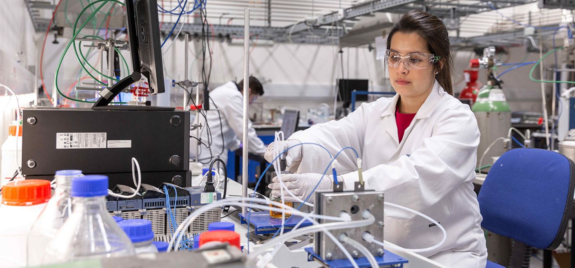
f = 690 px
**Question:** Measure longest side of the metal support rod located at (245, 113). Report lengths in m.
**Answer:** ~0.53m

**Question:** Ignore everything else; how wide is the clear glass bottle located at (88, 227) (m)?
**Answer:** ~0.13m

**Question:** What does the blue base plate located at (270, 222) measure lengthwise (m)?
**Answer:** ~0.16m

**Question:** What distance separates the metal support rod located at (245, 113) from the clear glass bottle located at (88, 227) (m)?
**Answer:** ~0.67m

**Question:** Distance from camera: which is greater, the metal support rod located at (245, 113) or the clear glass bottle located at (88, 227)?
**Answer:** the metal support rod

